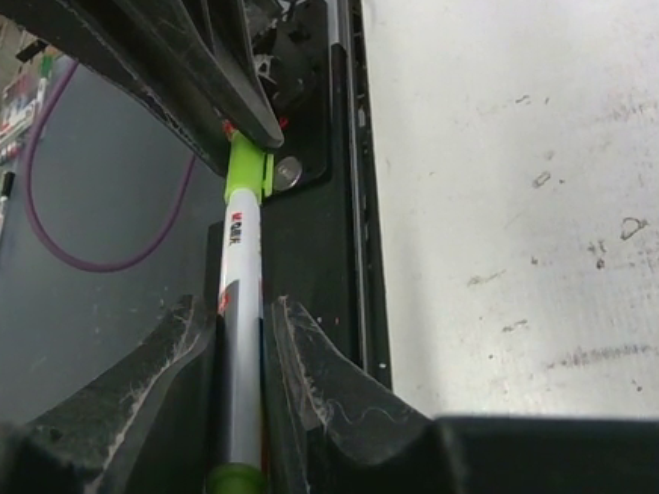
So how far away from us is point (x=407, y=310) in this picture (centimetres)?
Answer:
41.8 centimetres.
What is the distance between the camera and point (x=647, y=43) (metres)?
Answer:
0.400 metres.
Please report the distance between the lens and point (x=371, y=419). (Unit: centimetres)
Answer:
8.0 centimetres.
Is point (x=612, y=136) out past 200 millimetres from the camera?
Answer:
Yes.
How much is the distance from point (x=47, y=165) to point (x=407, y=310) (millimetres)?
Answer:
562 millimetres.
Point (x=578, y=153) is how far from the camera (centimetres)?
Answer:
39.7 centimetres.
